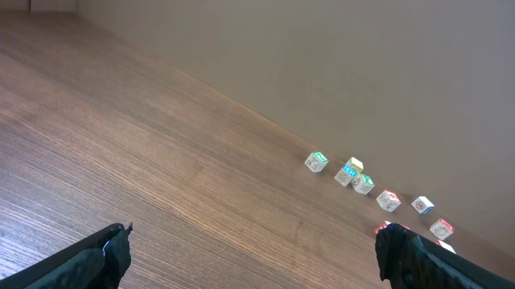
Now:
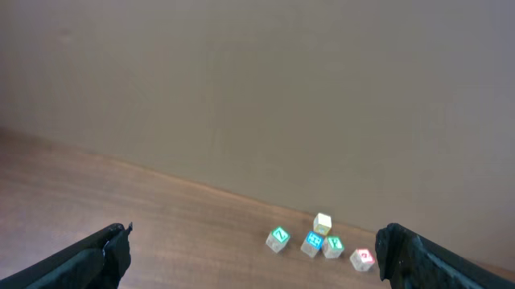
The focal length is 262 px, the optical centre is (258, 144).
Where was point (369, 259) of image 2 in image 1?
[396, 200]
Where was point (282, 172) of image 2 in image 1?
[327, 109]
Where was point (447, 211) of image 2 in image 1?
[471, 182]
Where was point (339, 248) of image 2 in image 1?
[371, 184]
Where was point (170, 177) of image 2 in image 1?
[222, 94]
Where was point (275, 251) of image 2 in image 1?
[313, 171]
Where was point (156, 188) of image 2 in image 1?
[211, 97]
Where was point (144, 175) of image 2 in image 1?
[200, 85]
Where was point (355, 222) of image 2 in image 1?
[381, 178]
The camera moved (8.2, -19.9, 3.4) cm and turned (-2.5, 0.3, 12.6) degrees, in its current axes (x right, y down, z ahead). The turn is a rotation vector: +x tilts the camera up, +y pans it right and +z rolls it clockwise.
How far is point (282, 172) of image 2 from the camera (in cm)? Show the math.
Same point in image 1: (327, 109)
Lens distortion: small
Without the rotation = (327, 109) rotated by (2.5, -0.3, -12.6) degrees = (315, 83)
Disparity in y = 83 − 172 = -89 px
Pixels from centre = 83 − 144 = -61 px
Depth = (focal length × move down − pixels from centre × move ahead) / disparity = (262 × (-19.9) − (-61) × 3.4) / (-89) = (-5213.8 − (-207.4)) / (-89) = -5006.4 / (-89) = 56.3 cm
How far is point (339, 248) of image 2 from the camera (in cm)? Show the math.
Same point in image 1: (371, 184)
Lens distortion: small
Without the rotation = (371, 184) rotated by (2.5, -0.3, -12.6) degrees = (374, 147)
Disparity in y = 147 − 248 = -101 px
Pixels from centre = 147 − 144 = 3 px
Depth = (focal length × move down − pixels from centre × move ahead) / disparity = (262 × (-19.9) − 3 × 3.4) / (-101) = (-5213.8 − 10.2) / (-101) = -5224 / (-101) = 51.7 cm
